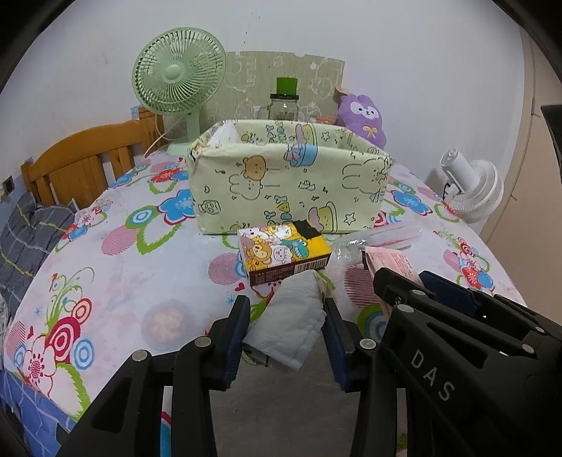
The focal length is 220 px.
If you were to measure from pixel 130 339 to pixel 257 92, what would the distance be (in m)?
0.659

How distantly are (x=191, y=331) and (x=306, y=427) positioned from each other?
0.342ft

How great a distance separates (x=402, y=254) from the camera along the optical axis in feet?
0.519

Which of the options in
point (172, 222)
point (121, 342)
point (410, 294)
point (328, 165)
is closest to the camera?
point (410, 294)

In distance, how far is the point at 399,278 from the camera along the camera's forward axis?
111mm

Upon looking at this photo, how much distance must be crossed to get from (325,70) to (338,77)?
4.6cm

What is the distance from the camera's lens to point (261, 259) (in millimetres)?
169

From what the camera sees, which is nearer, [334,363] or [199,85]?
[334,363]

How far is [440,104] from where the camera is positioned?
0.522m

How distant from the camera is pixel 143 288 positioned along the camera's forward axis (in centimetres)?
16.4

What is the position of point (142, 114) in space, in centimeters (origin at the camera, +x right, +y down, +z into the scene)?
(-43.0, -40.2, 46.4)

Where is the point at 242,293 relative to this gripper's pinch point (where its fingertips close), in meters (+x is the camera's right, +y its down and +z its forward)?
(-0.033, 0.004, 0.041)

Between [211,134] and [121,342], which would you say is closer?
[121,342]

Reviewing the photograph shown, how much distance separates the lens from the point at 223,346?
0.075 metres

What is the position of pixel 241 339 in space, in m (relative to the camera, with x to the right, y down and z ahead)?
(-0.019, 0.042, 0.090)

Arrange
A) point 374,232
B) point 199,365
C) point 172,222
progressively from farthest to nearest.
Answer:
point 172,222
point 374,232
point 199,365

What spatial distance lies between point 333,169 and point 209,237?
14.4cm

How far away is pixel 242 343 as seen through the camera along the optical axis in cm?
9.1

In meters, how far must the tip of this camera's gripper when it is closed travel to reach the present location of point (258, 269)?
0.042

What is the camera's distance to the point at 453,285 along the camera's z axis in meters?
0.107

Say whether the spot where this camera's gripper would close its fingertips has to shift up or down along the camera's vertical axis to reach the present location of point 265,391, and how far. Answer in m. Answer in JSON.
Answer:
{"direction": "down", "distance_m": 0.057}

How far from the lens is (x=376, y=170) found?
185 mm

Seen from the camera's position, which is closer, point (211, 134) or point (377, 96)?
point (211, 134)

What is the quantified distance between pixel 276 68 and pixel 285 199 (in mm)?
546

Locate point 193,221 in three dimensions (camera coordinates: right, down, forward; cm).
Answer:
(-10.8, -2.8, 24.3)

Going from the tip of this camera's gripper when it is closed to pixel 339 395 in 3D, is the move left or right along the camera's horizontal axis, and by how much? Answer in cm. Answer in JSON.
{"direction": "right", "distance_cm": 3.7}
